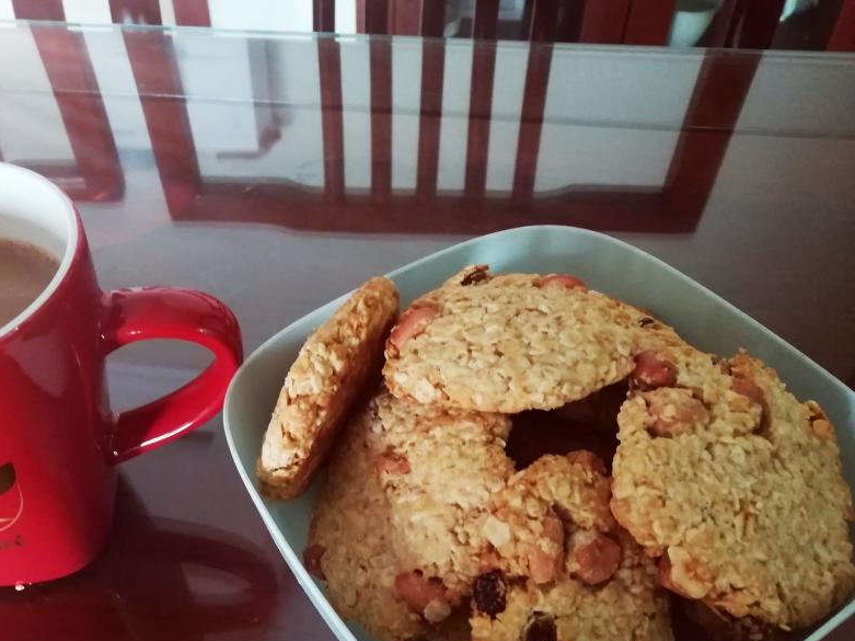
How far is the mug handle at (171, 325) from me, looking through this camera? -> roughly 309 mm
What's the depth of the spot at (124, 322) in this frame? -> roughly 310 mm
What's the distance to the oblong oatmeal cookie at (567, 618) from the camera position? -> roughly 285 mm
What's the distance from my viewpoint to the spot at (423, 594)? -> roughly 298 mm
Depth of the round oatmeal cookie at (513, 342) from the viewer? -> roughly 302 mm
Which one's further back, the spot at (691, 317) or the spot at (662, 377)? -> the spot at (691, 317)
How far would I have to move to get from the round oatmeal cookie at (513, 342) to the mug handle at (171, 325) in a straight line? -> roughly 89 mm
